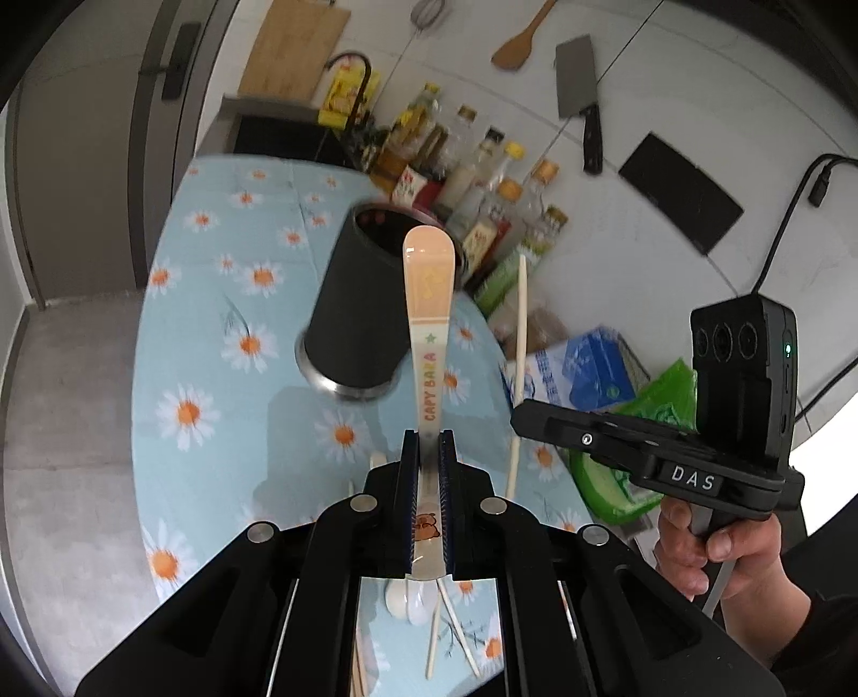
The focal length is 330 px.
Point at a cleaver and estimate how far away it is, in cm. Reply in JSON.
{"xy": [570, 105], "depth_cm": 38.4}
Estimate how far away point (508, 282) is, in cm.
47.9
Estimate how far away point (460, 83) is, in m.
0.58
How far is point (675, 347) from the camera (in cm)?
33.6
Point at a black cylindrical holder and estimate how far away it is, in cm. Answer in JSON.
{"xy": [349, 351], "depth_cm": 27.8}
